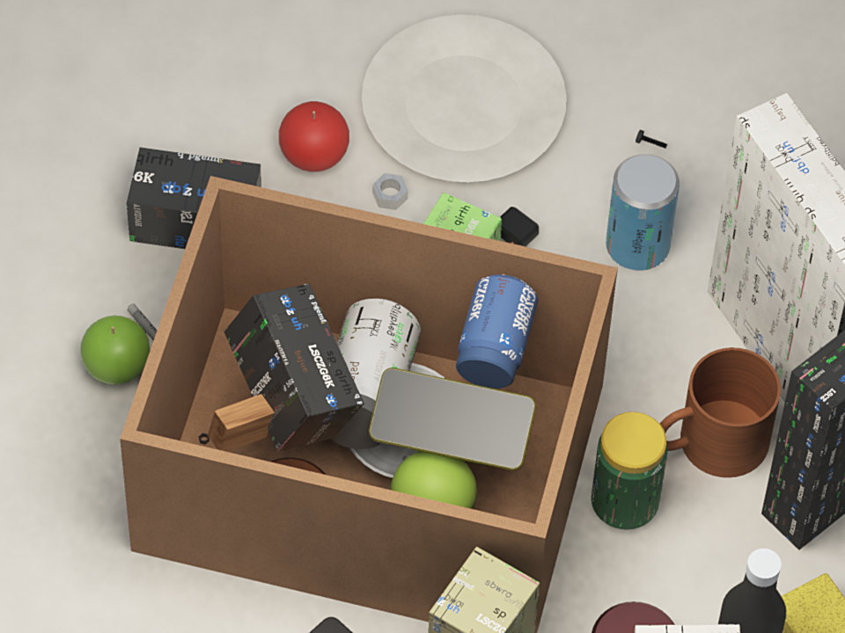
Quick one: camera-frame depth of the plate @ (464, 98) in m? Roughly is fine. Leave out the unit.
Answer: 3.8
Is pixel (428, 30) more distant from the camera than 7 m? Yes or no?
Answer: no
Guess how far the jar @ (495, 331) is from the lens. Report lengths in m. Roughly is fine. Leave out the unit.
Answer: 3.4
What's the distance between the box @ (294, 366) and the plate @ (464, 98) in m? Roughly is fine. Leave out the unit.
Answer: 0.5
